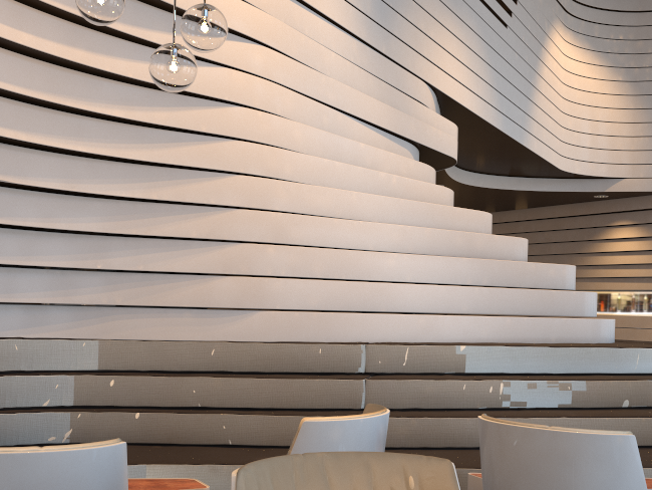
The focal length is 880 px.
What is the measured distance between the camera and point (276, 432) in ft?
14.7

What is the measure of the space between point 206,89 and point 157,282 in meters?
1.02

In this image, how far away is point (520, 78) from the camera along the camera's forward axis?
944 centimetres

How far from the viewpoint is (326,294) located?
4.96m

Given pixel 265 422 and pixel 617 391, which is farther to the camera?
pixel 617 391

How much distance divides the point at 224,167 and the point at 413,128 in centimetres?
230

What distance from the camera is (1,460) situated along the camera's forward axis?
2.00 meters

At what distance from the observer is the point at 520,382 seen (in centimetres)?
494

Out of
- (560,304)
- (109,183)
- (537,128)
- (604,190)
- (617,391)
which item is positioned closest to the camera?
(109,183)

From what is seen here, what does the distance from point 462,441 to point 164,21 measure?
2.60 meters

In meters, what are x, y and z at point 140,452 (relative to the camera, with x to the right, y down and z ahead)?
(-0.90, 1.01, 4.23)

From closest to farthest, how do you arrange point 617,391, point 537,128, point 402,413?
point 402,413, point 617,391, point 537,128

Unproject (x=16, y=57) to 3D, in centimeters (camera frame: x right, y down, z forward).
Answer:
(-132, -80, 383)

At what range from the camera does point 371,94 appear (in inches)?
241

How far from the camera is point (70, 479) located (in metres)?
2.08

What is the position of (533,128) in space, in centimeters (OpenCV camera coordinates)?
(229, -129, 993)

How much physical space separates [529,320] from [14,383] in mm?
3062

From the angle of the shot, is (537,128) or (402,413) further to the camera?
(537,128)

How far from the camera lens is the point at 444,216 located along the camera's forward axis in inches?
231

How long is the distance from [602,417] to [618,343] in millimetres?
1132

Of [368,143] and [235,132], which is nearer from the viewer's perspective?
[235,132]

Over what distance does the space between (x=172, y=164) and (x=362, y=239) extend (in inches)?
50.3

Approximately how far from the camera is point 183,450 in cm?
433
